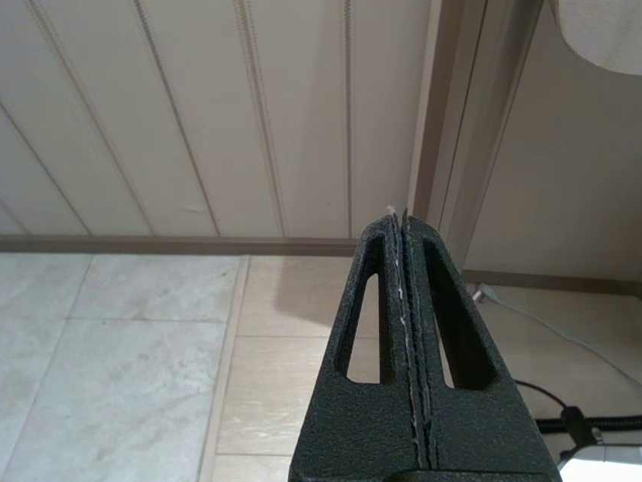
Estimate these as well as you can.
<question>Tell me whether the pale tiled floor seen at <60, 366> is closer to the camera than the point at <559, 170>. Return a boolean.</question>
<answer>False</answer>
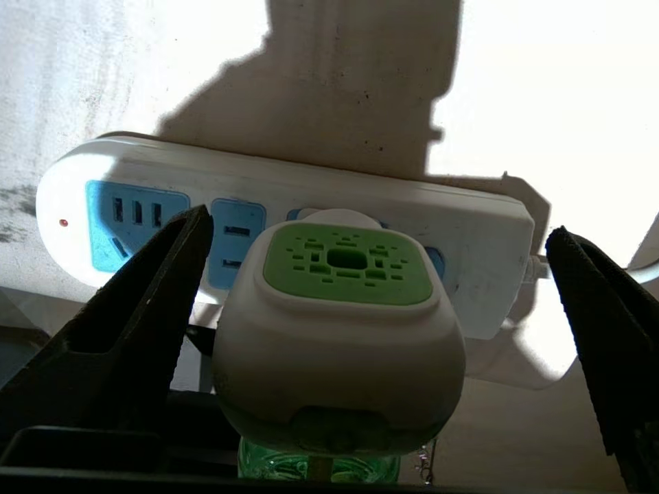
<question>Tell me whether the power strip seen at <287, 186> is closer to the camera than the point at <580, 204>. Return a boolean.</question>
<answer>True</answer>
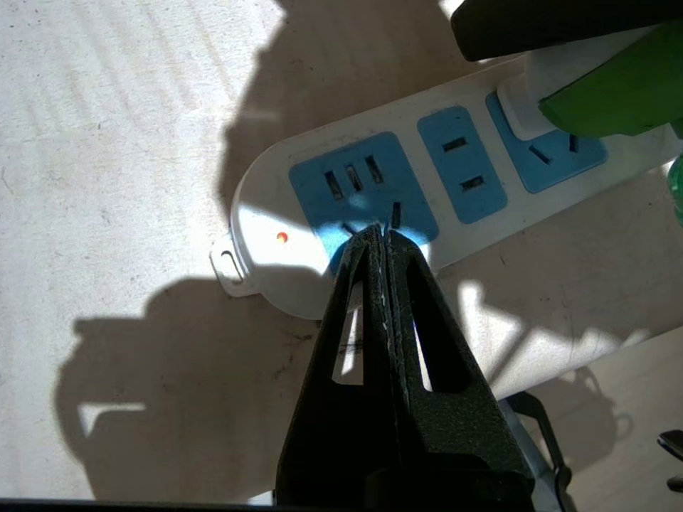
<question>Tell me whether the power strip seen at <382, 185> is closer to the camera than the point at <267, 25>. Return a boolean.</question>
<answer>True</answer>
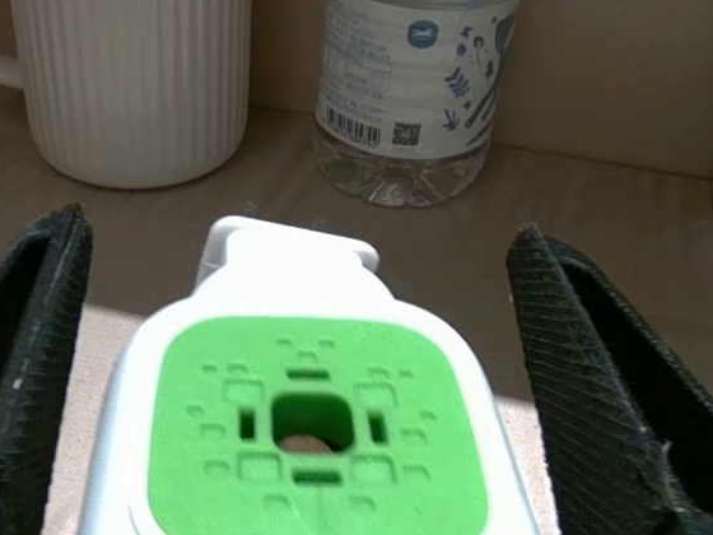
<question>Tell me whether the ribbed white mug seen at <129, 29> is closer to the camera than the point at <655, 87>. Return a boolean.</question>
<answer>True</answer>
